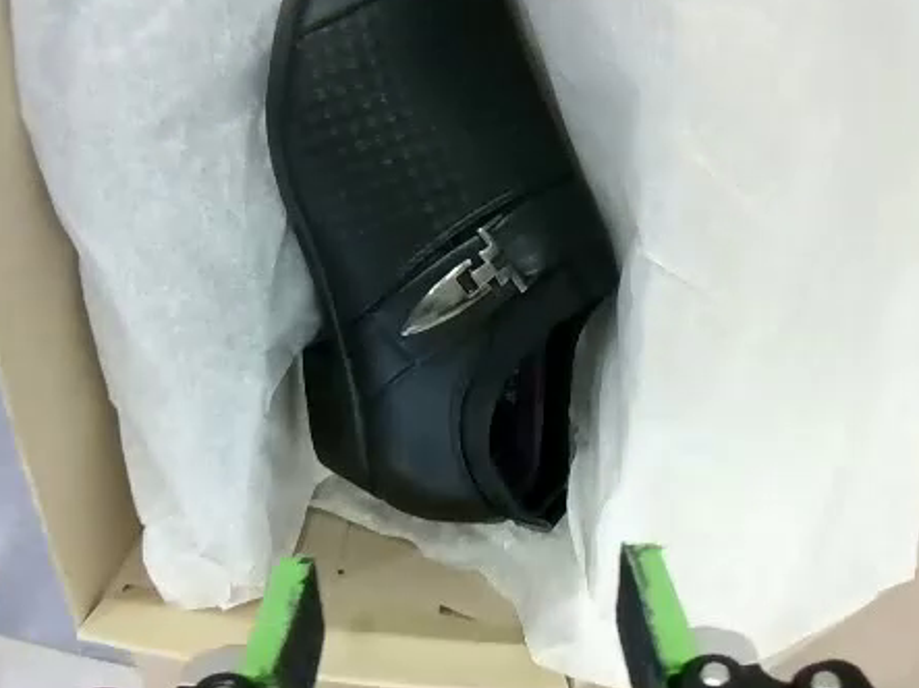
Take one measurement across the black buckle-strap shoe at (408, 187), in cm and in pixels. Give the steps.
Physical size ≈ 9.2 cm
Endpoints: (287, 205), (574, 163)
Apparent size = sqrt((574 - 287)^2 + (205 - 163)^2) = 290 px
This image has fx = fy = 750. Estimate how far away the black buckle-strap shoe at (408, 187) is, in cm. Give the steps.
Distance from the camera = focal length * physical size / apparent size = 750 * 9.2 / 290 = 23.8 cm
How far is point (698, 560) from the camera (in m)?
0.254
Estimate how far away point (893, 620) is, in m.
0.395
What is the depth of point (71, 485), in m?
0.282
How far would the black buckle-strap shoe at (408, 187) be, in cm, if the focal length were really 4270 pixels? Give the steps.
Distance from the camera = focal length * physical size / apparent size = 4270 * 9.2 / 290 = 135.5 cm
